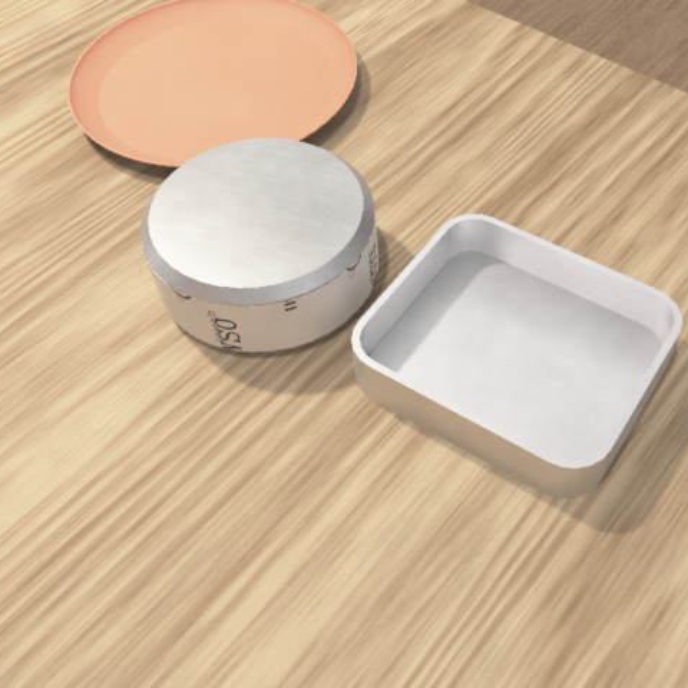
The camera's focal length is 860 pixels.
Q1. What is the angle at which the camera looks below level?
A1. 52°

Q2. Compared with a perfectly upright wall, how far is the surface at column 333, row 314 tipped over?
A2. 0°

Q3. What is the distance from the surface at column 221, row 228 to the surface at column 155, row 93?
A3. 137 mm

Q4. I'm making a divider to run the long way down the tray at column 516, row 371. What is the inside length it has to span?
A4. 90 mm

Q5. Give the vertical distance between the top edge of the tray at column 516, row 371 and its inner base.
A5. 18 mm

